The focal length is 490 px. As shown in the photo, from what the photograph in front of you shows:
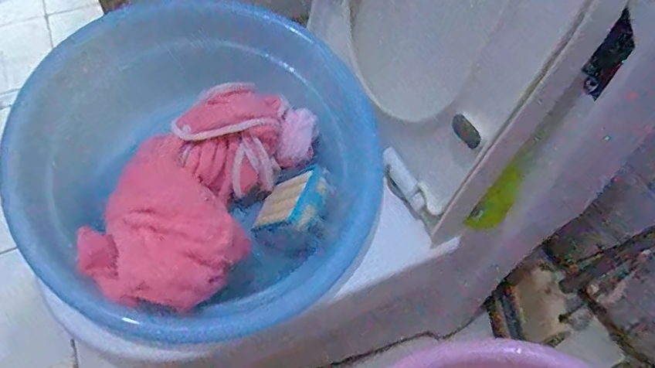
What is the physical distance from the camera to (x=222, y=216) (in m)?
0.495

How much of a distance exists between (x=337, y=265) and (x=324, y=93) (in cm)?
22.1

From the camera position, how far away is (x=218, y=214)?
490mm

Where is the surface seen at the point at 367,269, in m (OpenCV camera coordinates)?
(0.043, 0.091, 0.519)

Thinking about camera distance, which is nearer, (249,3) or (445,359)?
(445,359)

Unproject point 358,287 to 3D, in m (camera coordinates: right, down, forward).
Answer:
(0.032, 0.110, 0.512)

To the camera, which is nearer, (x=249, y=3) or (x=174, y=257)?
(x=174, y=257)

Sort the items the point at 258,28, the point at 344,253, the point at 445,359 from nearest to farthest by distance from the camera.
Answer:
the point at 445,359 → the point at 344,253 → the point at 258,28

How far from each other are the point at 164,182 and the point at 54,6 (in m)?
0.971

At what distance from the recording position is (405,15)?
0.563 metres

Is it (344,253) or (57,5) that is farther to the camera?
(57,5)

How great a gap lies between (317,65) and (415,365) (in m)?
0.364

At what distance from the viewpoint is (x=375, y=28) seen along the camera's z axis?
22.76 inches

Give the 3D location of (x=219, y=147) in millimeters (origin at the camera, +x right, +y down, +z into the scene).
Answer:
(-120, -41, 538)

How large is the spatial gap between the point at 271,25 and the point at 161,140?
0.601 feet

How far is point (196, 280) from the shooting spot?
463 mm

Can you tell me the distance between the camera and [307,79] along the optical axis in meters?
0.610

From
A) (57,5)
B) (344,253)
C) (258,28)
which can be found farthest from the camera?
(57,5)

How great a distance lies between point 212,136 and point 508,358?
1.195 ft

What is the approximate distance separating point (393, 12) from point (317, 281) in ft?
1.042

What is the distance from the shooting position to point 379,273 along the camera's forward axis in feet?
1.717

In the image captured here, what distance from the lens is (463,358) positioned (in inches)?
16.17

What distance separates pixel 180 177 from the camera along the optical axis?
512 mm
